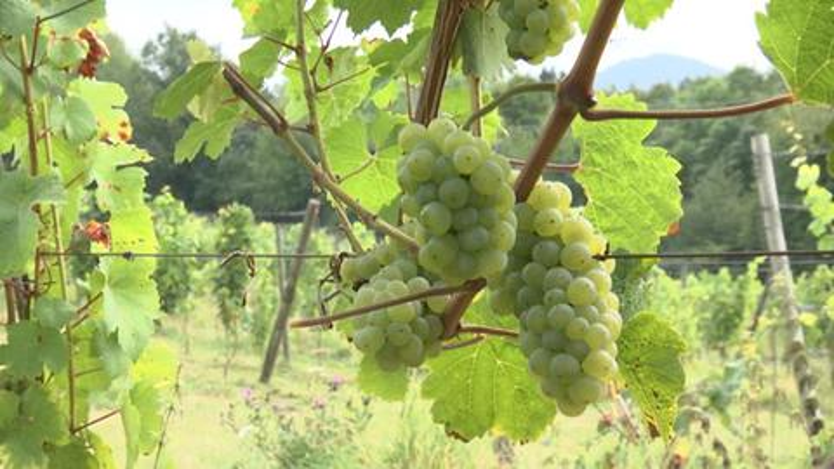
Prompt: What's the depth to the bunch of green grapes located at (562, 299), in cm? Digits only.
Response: 101.8

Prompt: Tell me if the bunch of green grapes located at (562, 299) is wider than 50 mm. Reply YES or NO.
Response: YES

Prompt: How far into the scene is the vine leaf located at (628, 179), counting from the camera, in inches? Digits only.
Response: 48.0

